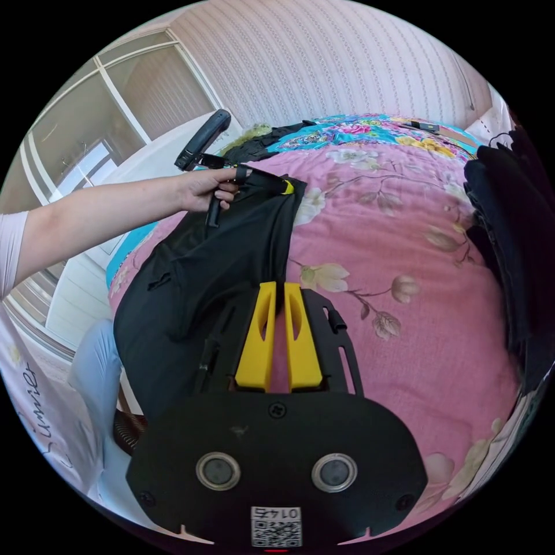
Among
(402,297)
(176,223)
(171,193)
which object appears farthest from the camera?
(176,223)

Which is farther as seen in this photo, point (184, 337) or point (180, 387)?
point (184, 337)

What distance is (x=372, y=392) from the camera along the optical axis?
3.56 inches

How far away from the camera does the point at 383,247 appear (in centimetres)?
15.6

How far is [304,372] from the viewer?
6.1cm

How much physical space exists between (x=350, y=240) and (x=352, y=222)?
0.03 m

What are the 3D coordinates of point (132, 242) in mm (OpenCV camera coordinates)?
(-846, -233, 714)

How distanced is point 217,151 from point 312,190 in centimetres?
148.8

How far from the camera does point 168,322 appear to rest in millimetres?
213

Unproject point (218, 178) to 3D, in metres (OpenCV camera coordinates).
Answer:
(-0.093, -0.165, 0.220)

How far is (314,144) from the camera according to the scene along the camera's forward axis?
0.46 meters

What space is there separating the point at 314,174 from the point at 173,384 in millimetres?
424

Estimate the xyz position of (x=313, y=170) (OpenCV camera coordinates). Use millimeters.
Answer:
(81, -245, 302)

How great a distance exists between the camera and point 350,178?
9.33 inches

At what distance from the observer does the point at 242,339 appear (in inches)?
2.96

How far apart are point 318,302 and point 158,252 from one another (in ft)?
1.43

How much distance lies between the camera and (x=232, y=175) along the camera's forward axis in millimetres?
222

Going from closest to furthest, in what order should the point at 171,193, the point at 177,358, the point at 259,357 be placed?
the point at 259,357 < the point at 177,358 < the point at 171,193

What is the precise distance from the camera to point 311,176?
291 mm

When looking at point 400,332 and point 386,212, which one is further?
point 386,212

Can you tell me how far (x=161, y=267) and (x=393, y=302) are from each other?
415 mm

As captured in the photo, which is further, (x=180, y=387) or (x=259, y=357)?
(x=180, y=387)

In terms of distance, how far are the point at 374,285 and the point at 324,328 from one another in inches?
3.58
